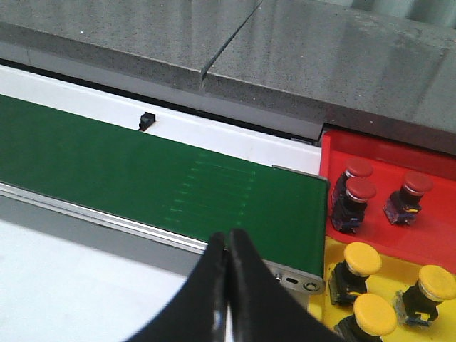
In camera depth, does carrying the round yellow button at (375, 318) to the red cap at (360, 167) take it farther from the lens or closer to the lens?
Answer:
Farther
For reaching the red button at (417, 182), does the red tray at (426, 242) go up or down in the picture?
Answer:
Up
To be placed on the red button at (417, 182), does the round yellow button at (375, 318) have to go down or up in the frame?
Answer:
Up
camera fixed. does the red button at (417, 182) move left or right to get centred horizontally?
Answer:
Left
